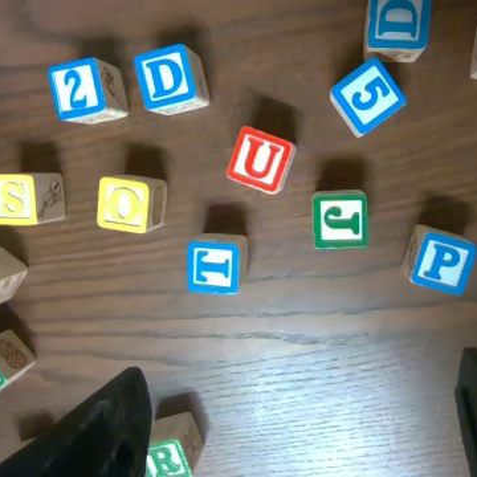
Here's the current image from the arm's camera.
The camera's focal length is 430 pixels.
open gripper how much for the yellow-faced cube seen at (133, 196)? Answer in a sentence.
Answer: The physical width of the yellow-faced cube seen at (133, 196) comes out to 3.8 cm.
